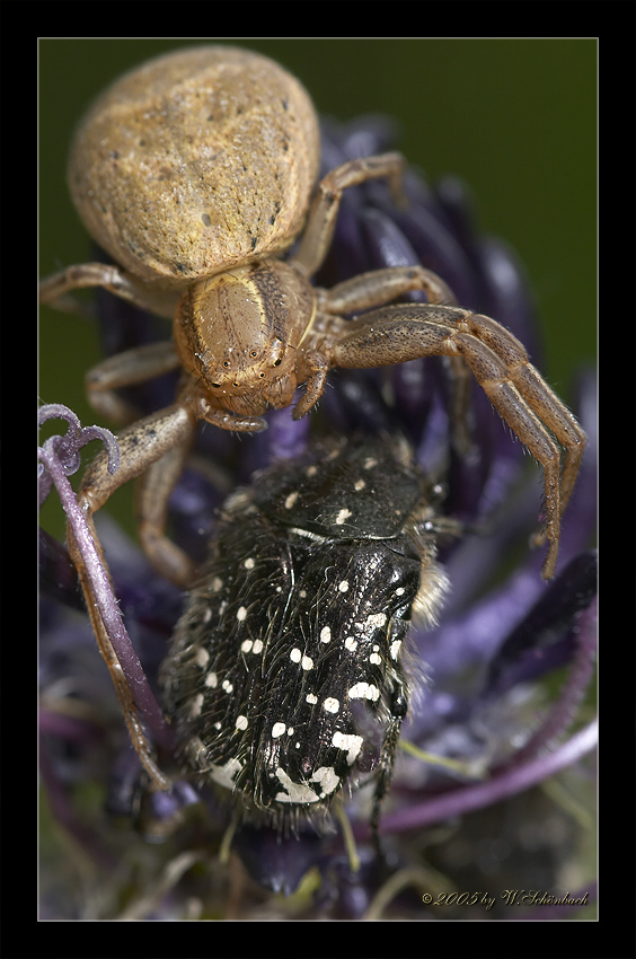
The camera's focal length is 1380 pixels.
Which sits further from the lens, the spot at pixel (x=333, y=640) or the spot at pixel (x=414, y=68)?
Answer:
It's the spot at pixel (x=414, y=68).
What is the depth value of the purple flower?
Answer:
0.037 metres, roughly.
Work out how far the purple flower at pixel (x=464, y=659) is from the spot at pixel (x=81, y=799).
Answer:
Best guess: 0.011 metres.
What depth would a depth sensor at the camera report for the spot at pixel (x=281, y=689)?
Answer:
Roughly 0.028 metres from the viewpoint.
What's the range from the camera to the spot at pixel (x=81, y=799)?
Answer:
0.036 metres, roughly.
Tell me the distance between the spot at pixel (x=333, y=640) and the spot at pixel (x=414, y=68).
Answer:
Just about 0.029 metres.
